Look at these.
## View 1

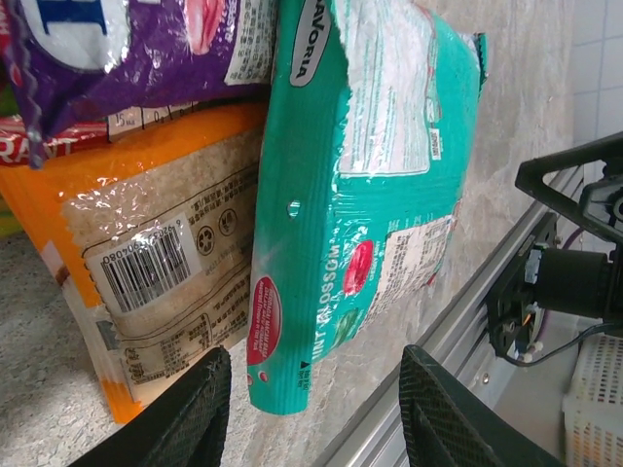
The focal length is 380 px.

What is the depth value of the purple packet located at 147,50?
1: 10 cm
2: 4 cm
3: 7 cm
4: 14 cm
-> 3: 7 cm
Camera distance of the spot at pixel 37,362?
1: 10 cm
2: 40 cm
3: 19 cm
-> 1: 10 cm
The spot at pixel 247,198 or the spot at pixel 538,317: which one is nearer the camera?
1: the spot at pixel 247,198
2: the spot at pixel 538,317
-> 1: the spot at pixel 247,198
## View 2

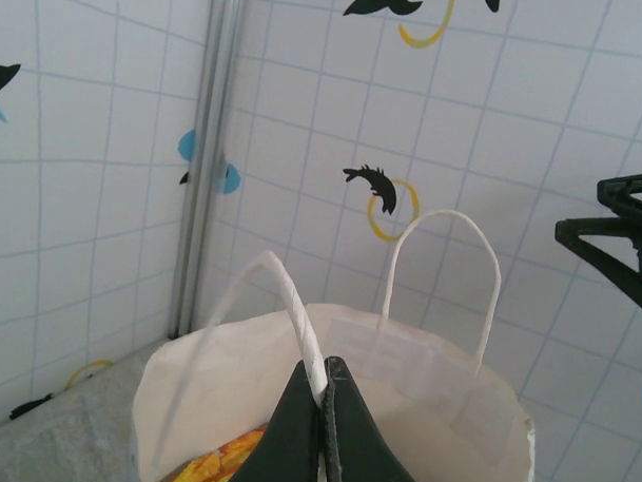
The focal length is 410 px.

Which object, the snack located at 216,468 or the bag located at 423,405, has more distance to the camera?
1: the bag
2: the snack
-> 1: the bag
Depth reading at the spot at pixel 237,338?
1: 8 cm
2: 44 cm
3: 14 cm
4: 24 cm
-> 4: 24 cm
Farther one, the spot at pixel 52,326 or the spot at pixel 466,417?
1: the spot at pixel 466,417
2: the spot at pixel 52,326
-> 2: the spot at pixel 52,326
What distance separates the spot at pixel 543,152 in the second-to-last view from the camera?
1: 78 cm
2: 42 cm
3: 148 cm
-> 2: 42 cm
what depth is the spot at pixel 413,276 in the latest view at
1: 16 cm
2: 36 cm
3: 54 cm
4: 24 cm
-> 3: 54 cm
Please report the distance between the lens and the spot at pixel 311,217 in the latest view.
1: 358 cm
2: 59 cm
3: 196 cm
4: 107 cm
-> 2: 59 cm
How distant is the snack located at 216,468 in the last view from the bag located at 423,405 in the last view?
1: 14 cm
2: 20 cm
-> 1: 14 cm
